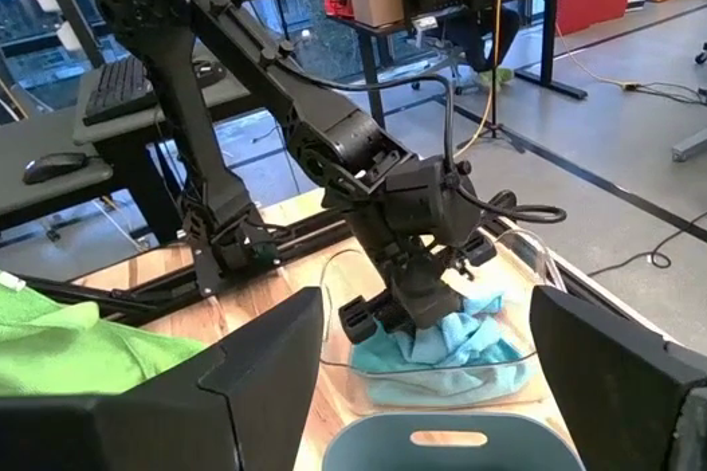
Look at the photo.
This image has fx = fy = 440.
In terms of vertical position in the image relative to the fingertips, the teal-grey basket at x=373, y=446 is further down.
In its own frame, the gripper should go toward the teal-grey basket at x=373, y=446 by 2.6 cm to the left and 23.1 cm down.
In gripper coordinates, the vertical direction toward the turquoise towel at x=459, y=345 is down.
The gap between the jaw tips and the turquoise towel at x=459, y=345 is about 35.1 cm.
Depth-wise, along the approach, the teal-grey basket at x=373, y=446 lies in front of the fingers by 17.0 cm.
